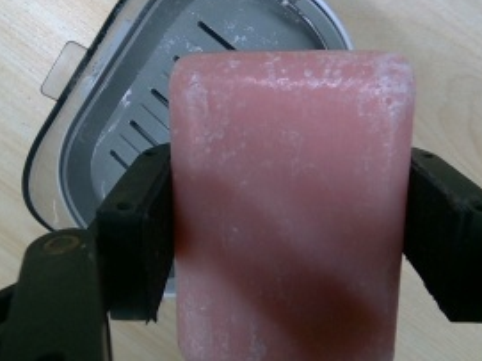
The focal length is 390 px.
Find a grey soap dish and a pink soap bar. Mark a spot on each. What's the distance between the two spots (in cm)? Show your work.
Grey soap dish: pixel (214, 0), depth ~ 14.6 cm
Pink soap bar: pixel (292, 120), depth ~ 7.6 cm
Offset across the image ~ 5.5 cm
Depth offset = 14.6 - 7.6 = 7.0 cm
Distance = sqrt(offset across the image**2 + depth offset**2) = sqrt(5.5**2 + 7.0**2) = 8.9 cm
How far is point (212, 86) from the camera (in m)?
0.077
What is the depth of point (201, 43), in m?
0.150
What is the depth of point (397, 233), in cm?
8.1
